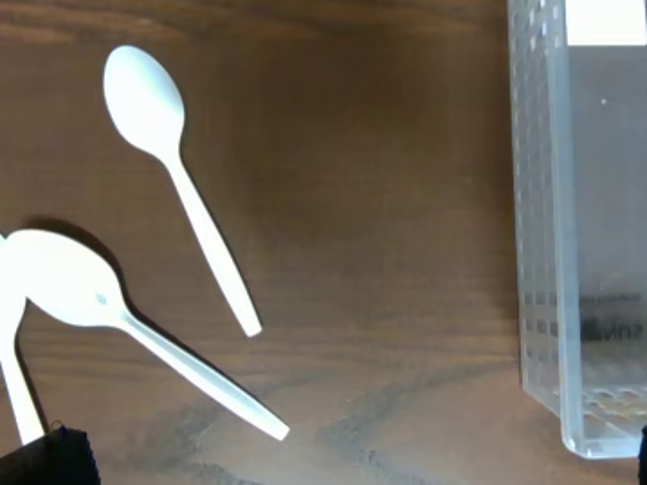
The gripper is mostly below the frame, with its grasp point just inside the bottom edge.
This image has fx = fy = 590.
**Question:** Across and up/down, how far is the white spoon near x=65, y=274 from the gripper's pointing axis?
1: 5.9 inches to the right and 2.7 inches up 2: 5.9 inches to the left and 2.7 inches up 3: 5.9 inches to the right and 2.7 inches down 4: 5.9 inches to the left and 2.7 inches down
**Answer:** 4

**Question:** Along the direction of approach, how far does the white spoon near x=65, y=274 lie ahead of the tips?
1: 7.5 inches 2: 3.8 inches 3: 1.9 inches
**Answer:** 1

